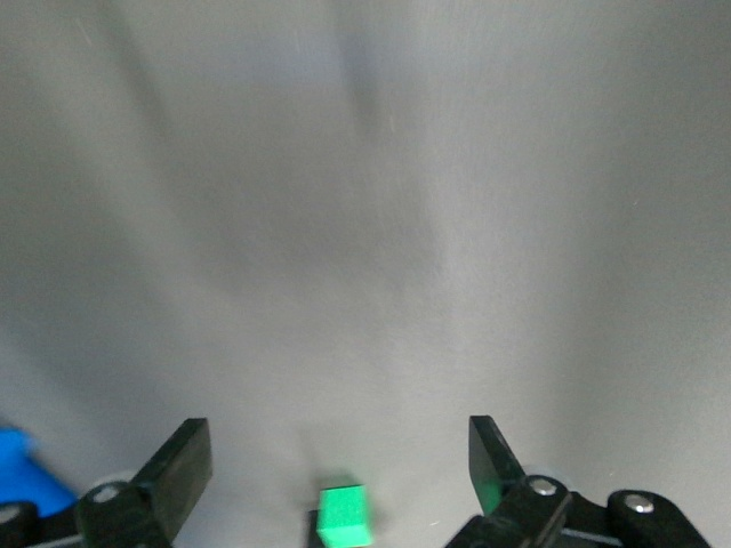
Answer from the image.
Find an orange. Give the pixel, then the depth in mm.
I can't answer that: there isn't an orange in the photo.

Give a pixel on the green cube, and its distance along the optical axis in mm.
(343,514), 370 millimeters

